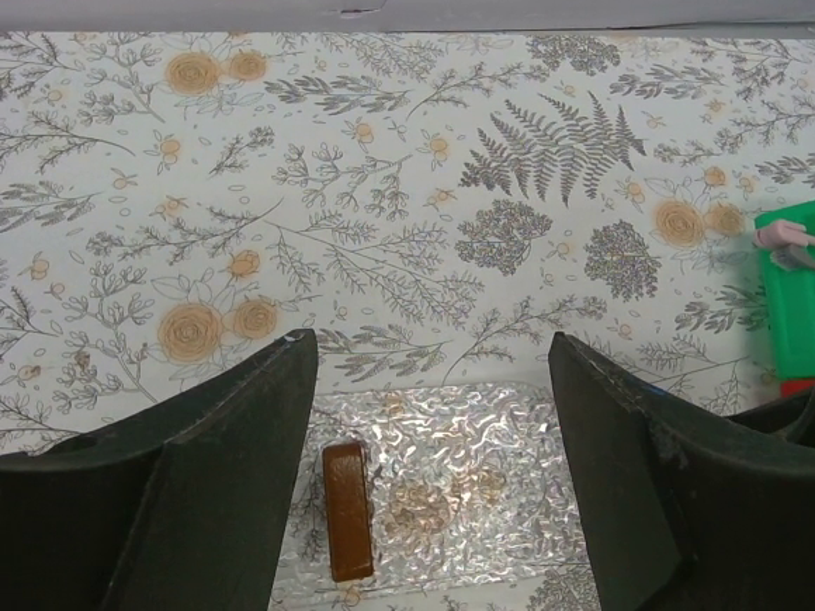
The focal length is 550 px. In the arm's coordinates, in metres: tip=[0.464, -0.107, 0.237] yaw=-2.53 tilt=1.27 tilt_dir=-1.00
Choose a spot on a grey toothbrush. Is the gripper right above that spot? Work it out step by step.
Grey toothbrush: at (789, 259)
Going straight down, the gripper lands at: (388, 436)
Error right in the picture ≈ 0.259 m
Error up in the picture ≈ 0.112 m
Picture right, in the arm's axes = (cos(yaw), sin(yaw)) = (cos(-2.53), sin(-2.53)) = (-0.819, -0.574)
Picture up, in the arm's axes = (-sin(yaw), cos(yaw)) = (0.574, -0.819)
Move = error right × picture right + error up × picture up = 0.259 × (-0.819, -0.574) + 0.112 × (0.574, -0.819) = (-0.148, -0.240) m
Goal = tip + move = (0.464, -0.107) + (-0.148, -0.240) = (0.316, -0.347) m
Length of the move = √((-0.148)² + (-0.240)²) = 0.282 m
Lined up (within 0.02 m)? 0.282 ≥ 0.02, so no
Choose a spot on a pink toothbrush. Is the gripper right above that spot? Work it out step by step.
Pink toothbrush: at (784, 232)
Going straight down, the gripper lands at: (388, 436)
Error right in the picture ≈ 0.251 m
Error up in the picture ≈ 0.127 m
Picture right, in the arm's axes = (cos(yaw), sin(yaw)) = (cos(-2.53), sin(-2.53)) = (-0.819, -0.574)
Picture up, in the arm's axes = (-sin(yaw), cos(yaw)) = (0.574, -0.819)
Move = error right × picture right + error up × picture up = 0.251 × (-0.819, -0.574) + 0.127 × (0.574, -0.819) = (-0.133, -0.248) m
Goal = tip + move = (0.464, -0.107) + (-0.133, -0.248) = (0.331, -0.355) m
Length of the move = √((-0.133)² + (-0.248)²) = 0.281 m
Lined up (within 0.02 m)? 0.281 ≥ 0.02, so no
